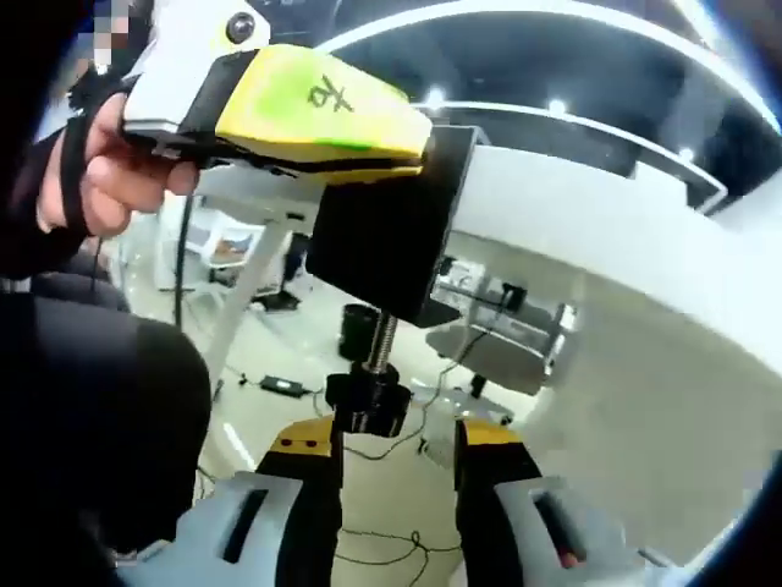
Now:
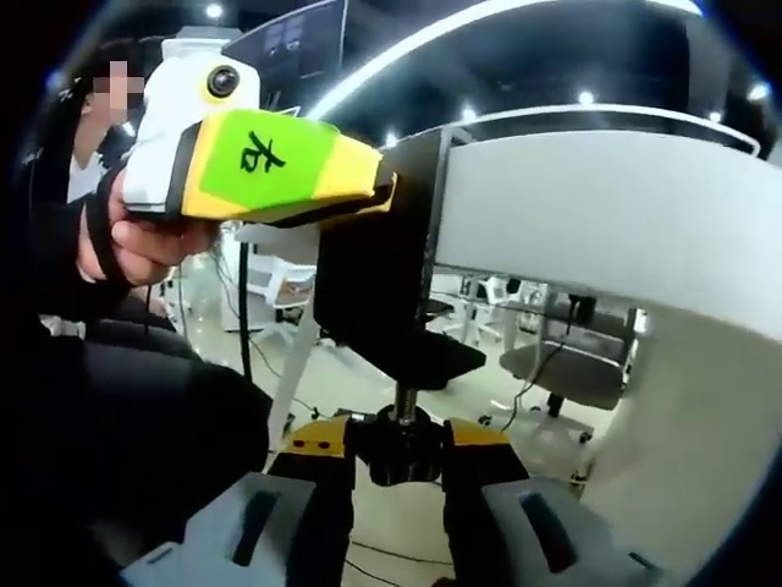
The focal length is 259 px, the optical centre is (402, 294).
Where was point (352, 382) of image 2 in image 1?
[279, 348]
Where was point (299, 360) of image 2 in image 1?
[231, 323]
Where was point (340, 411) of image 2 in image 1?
[267, 378]
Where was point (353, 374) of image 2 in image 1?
[280, 342]
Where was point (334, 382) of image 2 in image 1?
[262, 347]
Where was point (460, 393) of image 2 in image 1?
hidden
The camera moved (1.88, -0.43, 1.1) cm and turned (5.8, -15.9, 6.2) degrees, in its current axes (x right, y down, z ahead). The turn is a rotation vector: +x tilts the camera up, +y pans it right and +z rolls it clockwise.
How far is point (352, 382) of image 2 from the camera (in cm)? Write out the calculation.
Same point in image 1: (279, 348)
Lens distortion: too large to triangulate
Depth ≈ 131.4 cm
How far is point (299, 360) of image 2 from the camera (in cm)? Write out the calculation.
Same point in image 1: (231, 323)
Lens distortion: too large to triangulate
Depth ≈ 65.1 cm
